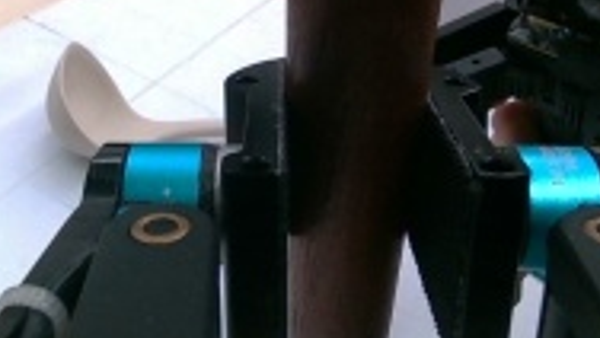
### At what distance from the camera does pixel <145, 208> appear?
approximately 2.9 in

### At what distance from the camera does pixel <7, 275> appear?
approximately 14.7 in

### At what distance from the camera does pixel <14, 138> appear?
approximately 17.6 in

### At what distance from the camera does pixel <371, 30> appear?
approximately 3.2 in

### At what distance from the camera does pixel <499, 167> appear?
approximately 3.2 in

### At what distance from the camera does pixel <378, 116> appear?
approximately 3.5 in

